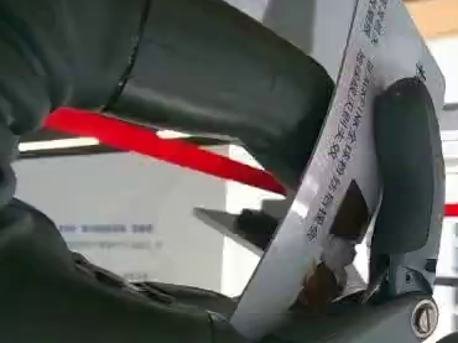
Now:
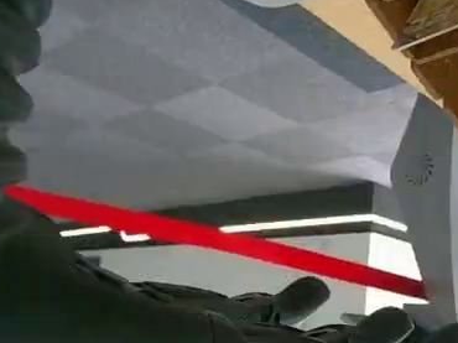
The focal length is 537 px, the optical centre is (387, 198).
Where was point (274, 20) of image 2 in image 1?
out of view
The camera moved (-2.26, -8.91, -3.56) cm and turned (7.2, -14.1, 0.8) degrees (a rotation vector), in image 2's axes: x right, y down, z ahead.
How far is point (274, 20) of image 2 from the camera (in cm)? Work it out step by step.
Same point in image 1: out of view, so can't triangulate
Depth: about 174.0 cm
